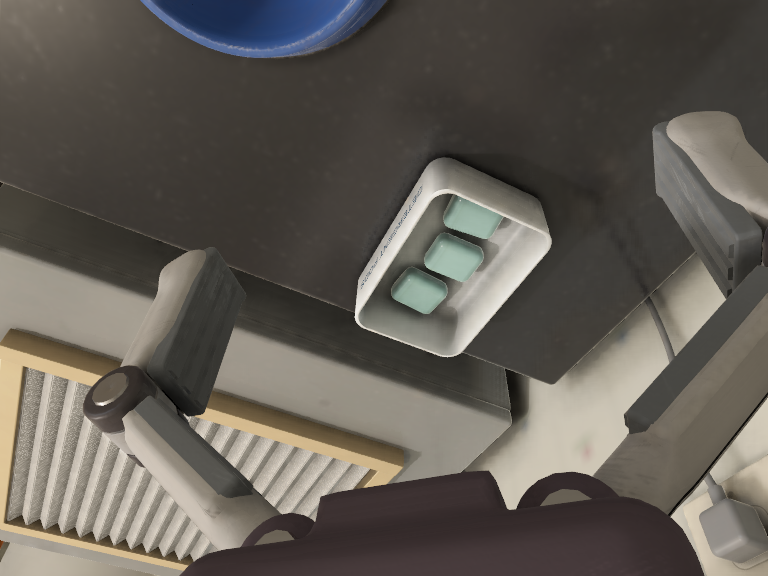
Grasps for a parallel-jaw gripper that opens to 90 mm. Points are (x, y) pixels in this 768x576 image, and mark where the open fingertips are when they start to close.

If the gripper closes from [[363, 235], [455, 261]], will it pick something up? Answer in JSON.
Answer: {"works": true}

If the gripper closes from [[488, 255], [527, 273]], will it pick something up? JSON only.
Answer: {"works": true}

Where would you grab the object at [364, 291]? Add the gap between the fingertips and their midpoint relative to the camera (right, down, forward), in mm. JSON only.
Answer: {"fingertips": [[376, 229], [447, 259]], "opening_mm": 64, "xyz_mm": [23, -35, 476]}

